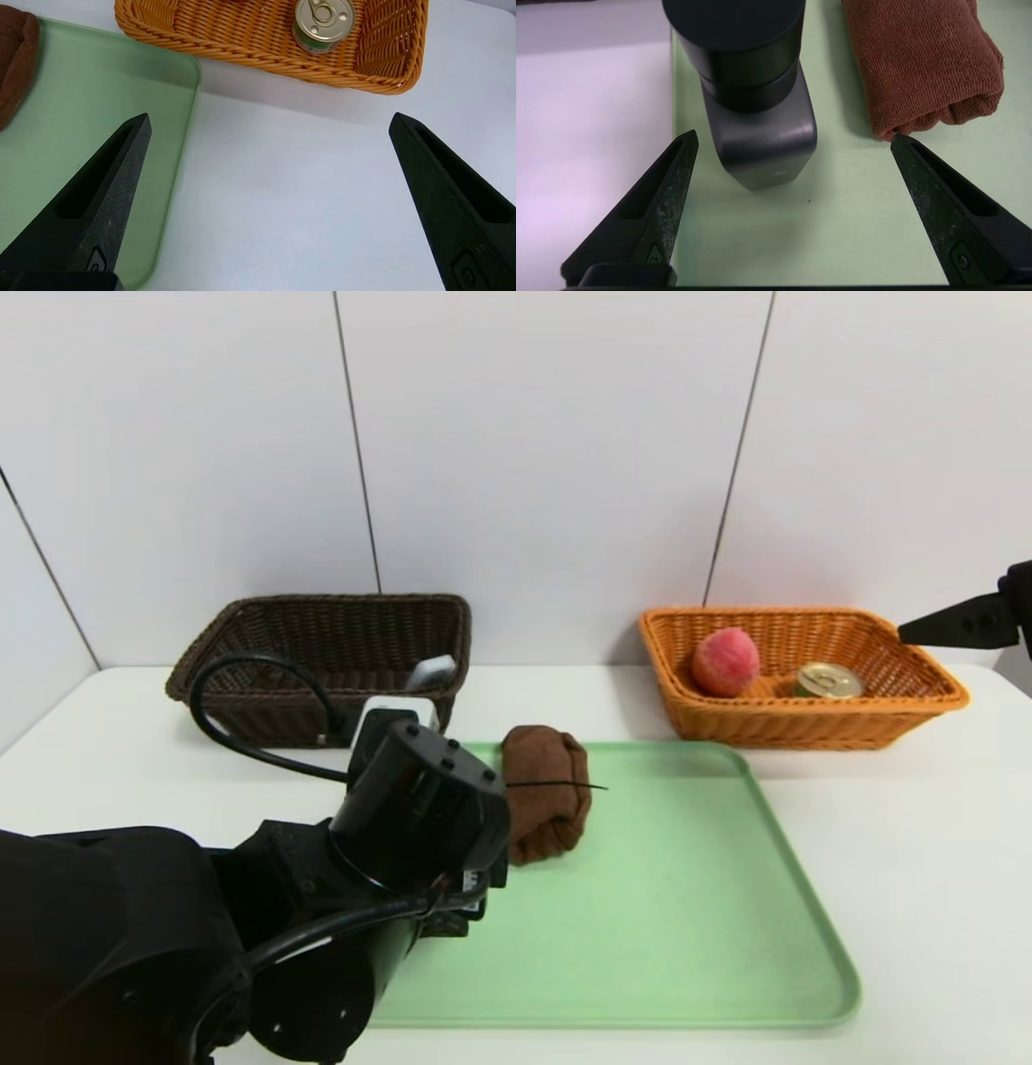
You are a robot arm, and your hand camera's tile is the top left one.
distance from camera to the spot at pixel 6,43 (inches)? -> 11.3
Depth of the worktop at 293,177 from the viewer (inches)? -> 14.1
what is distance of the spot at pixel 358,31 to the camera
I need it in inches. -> 15.1
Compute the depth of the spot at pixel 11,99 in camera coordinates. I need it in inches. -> 11.3
